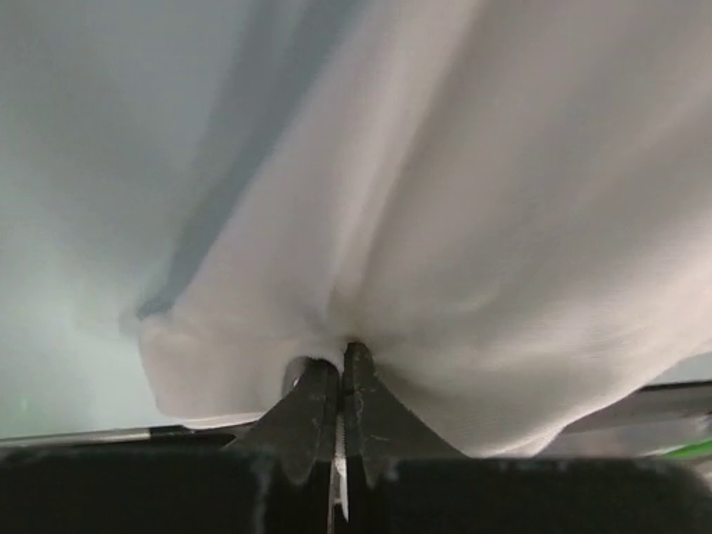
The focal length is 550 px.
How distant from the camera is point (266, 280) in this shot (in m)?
0.127

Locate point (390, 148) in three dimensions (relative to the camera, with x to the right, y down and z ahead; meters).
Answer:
(0.007, -0.023, 0.106)

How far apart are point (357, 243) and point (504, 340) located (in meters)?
0.063

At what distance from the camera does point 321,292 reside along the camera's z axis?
0.131 m

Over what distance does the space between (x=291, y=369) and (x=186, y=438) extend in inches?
5.68

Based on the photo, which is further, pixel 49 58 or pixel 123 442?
pixel 123 442

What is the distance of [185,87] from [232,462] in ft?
0.195

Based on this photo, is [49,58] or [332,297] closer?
[49,58]

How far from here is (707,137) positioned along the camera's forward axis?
12.2cm

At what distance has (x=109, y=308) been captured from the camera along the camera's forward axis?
136 millimetres

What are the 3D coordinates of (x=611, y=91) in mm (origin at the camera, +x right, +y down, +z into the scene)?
(50, -34, 108)

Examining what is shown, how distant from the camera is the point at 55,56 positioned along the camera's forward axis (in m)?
0.069

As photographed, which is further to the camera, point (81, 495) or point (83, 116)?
point (83, 116)

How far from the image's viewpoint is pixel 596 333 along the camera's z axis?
0.554 feet

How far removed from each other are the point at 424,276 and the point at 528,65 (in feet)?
0.185

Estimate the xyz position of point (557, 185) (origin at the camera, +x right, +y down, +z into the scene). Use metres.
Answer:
(0.046, -0.019, 0.126)

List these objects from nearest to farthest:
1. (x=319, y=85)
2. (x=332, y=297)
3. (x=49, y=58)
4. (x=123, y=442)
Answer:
(x=49, y=58) < (x=319, y=85) < (x=332, y=297) < (x=123, y=442)

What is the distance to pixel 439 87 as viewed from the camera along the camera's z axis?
0.098 meters

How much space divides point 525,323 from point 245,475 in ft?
0.444

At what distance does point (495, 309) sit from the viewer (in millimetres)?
151

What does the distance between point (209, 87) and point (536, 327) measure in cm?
11.8

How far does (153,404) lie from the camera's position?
0.216 metres

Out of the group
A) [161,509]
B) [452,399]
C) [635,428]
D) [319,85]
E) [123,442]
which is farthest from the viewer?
[635,428]
